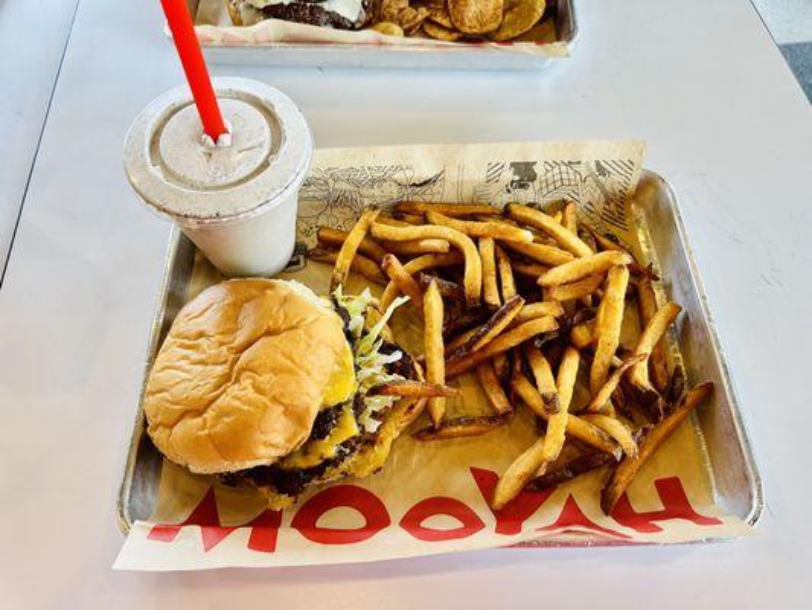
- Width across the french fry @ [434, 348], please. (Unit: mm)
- About 10mm
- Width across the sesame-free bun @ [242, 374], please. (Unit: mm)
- About 111mm
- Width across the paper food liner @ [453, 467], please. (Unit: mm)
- About 357mm
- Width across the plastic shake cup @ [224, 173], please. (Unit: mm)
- About 88mm
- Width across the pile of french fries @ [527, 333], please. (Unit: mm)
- About 213mm
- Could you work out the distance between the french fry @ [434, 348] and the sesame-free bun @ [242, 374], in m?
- About 0.109m
